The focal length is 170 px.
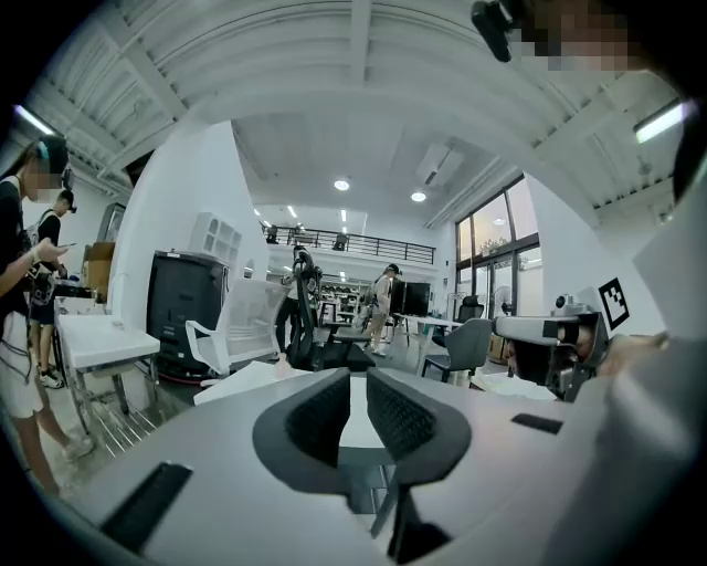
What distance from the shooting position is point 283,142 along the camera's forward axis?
417.7 cm

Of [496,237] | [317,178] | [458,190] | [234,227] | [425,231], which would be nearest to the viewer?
[234,227]

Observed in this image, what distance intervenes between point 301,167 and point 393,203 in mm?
3960

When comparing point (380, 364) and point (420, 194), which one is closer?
point (380, 364)

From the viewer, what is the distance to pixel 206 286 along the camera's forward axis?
1.091 meters

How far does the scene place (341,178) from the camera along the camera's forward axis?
18.668 ft

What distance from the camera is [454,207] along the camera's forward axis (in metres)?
5.295

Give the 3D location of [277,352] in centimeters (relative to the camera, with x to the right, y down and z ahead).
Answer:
(-57.2, 48.7, 112.1)

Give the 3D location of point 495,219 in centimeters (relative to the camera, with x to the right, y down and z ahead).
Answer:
(426.8, -204.0, 401.4)

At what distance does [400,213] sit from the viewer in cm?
685.8

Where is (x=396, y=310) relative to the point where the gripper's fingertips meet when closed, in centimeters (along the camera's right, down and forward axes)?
(55.0, 27.7, 213.6)

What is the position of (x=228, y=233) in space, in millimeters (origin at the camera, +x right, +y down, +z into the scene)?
(-2424, -999, 2654)

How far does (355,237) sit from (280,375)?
21.864 feet

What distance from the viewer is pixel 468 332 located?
3.472 feet

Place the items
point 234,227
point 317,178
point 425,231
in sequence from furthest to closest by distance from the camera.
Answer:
point 425,231, point 317,178, point 234,227

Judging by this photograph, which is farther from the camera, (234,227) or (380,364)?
(234,227)

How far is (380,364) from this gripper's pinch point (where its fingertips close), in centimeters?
266.9

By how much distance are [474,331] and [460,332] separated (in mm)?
120

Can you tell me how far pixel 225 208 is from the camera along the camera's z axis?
2.486m

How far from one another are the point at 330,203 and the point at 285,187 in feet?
6.804

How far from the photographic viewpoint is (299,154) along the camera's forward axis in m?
4.704

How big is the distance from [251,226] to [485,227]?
268.13 inches

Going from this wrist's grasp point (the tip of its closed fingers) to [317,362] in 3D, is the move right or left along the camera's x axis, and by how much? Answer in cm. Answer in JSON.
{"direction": "left", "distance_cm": 17.6}

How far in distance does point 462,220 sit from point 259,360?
7.372 m

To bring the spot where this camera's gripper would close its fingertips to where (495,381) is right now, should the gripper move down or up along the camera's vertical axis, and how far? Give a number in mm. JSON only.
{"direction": "down", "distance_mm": 486}

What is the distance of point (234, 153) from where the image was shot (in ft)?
7.566

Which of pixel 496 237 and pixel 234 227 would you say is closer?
pixel 234 227
